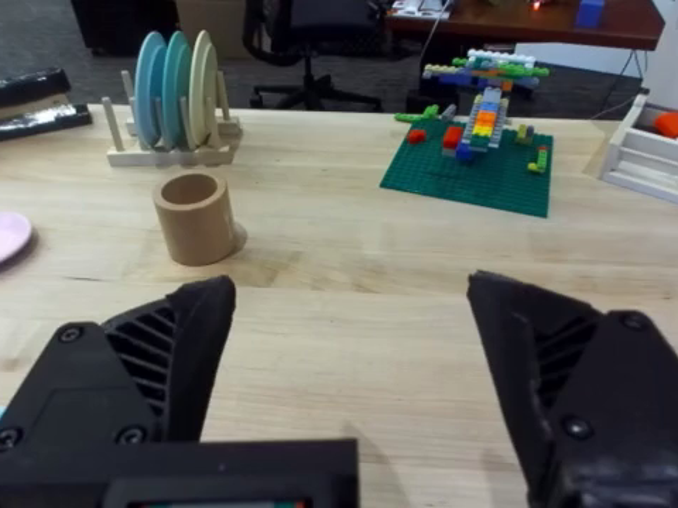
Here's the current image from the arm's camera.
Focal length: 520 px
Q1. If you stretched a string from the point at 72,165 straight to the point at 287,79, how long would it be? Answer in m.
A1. 2.432 meters

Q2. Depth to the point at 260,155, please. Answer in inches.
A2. 22.1 inches

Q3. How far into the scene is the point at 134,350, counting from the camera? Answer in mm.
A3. 143 millimeters

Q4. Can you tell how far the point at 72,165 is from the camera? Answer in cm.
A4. 54.9 centimeters

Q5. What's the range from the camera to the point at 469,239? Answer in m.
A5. 0.450 meters

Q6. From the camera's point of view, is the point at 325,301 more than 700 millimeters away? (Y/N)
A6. N

